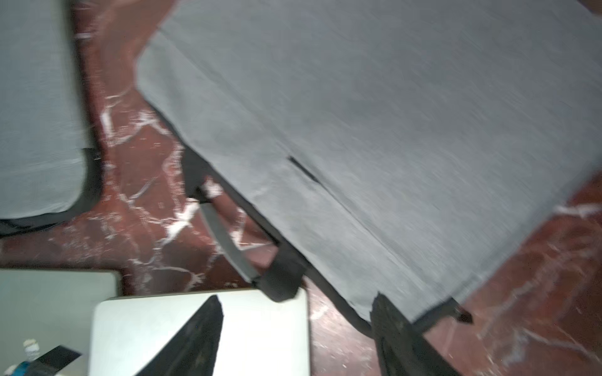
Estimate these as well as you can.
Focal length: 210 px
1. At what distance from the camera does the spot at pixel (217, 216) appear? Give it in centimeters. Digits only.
25
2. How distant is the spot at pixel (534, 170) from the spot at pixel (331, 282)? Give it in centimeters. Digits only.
20
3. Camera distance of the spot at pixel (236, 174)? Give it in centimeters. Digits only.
21
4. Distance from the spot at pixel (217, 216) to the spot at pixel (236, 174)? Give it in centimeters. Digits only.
7
